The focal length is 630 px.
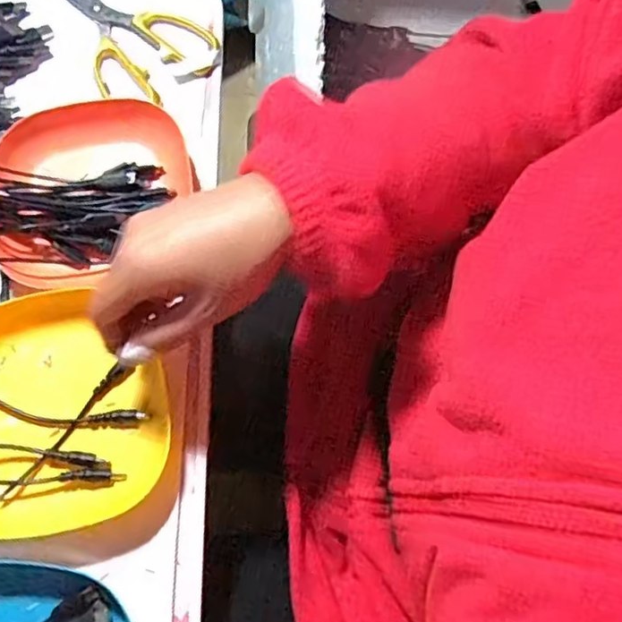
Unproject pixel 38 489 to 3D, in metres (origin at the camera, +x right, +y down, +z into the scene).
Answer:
(-0.168, 0.106, 0.387)

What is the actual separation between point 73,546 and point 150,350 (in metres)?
0.137

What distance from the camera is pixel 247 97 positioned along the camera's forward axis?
1026 millimetres

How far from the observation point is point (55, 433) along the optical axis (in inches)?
15.69

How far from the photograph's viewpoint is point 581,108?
1.001ft

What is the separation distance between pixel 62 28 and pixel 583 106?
0.392m

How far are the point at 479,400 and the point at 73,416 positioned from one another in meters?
0.245

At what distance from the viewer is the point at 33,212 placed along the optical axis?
1.323 ft

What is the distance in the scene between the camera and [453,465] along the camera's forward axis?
13.15 inches

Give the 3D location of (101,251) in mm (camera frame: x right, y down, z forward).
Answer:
(-148, -43, 425)

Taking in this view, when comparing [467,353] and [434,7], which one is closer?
[467,353]

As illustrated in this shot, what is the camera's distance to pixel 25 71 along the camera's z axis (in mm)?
449

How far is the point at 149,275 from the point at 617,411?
208mm

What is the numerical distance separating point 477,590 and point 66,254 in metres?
0.307

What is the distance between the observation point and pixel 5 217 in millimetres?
398

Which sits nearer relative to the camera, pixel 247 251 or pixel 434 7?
pixel 247 251

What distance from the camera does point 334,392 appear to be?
1.495 ft

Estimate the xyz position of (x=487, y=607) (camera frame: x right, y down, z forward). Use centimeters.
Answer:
(6.7, 11.6, 28.9)

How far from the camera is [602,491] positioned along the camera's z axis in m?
0.258

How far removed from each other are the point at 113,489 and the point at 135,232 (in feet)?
0.554
